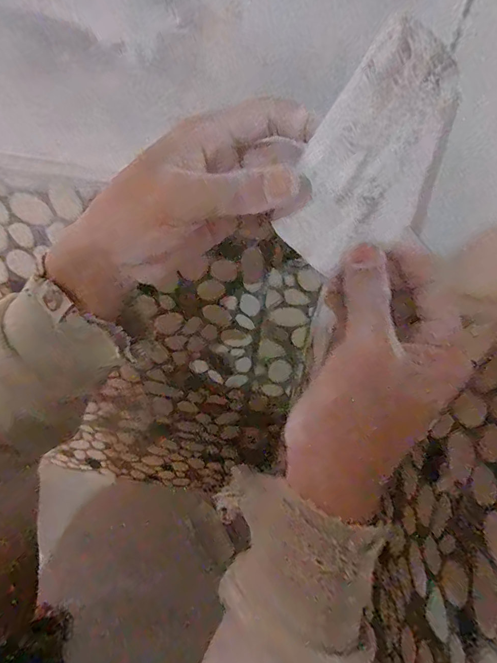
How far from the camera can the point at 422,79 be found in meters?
0.145

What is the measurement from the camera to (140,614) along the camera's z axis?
29.5 cm

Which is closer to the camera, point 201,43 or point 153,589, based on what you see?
point 201,43

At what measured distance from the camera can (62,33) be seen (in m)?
0.250

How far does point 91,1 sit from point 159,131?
3.34 inches

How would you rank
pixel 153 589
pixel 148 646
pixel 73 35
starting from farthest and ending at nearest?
pixel 153 589
pixel 148 646
pixel 73 35

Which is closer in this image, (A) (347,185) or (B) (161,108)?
(A) (347,185)

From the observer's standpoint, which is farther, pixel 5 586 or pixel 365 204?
pixel 5 586

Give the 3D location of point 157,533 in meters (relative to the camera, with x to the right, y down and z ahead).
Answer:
(-0.079, 0.175, 0.336)

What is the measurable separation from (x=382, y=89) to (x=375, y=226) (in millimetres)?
54

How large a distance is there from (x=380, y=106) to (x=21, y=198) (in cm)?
30.4

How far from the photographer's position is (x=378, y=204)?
0.565 ft

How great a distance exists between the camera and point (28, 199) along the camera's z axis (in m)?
0.330

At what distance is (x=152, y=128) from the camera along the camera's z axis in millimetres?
298

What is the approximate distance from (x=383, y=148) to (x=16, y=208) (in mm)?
316

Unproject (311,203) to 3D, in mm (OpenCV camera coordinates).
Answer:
(30, -61, 184)

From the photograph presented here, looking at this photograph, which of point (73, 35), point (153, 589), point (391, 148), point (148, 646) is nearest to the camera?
point (391, 148)

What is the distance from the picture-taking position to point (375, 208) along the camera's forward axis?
0.173 meters

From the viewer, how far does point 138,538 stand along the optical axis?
328 millimetres

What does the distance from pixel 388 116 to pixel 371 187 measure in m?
0.028

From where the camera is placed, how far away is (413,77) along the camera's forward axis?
14.5 cm

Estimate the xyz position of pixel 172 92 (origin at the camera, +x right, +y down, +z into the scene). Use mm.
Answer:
(-56, -176, 281)

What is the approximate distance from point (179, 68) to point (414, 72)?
0.622ft
